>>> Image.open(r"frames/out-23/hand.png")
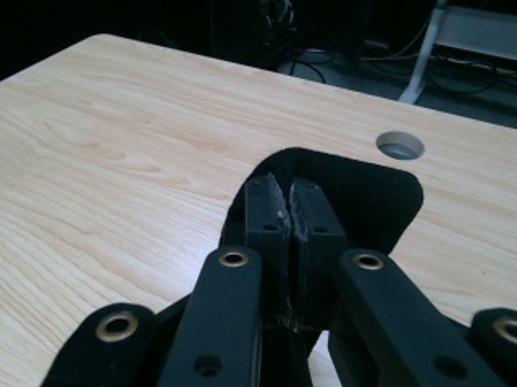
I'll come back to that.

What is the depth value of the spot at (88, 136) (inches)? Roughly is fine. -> 16 in
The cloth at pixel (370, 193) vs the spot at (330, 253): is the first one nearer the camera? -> no
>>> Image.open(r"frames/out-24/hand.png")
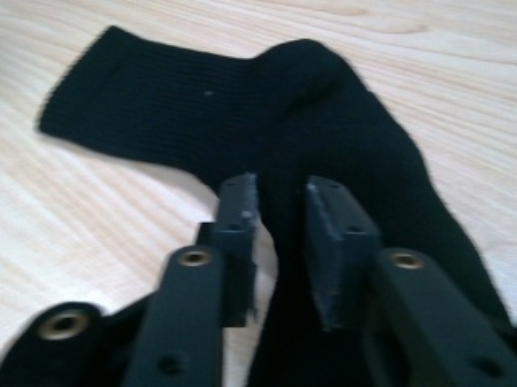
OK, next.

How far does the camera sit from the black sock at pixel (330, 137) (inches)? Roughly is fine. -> 5 in
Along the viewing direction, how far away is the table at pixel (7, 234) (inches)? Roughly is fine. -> 6 in
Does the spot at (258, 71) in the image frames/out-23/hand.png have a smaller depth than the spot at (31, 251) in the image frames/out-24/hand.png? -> no
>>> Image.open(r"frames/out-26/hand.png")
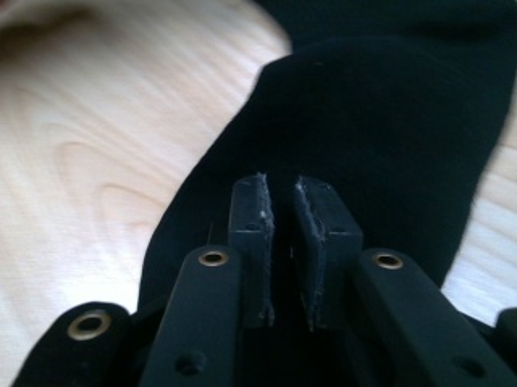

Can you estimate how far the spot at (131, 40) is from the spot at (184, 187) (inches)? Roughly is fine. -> 4 in
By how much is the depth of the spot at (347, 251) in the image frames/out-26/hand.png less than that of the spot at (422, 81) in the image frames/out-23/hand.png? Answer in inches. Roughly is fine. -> 57 in
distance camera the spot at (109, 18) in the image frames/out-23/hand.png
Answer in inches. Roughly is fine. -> 50 in
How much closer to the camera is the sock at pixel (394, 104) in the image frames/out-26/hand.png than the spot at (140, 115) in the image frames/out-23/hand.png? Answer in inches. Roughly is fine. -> 13 in
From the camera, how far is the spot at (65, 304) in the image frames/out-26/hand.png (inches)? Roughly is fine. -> 4 in
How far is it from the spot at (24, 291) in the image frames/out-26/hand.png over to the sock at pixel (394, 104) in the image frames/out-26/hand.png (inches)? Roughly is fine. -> 5 in
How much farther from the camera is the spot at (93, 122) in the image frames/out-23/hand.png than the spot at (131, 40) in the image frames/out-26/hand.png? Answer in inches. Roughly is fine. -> 10 in
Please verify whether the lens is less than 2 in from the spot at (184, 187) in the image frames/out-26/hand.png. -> no
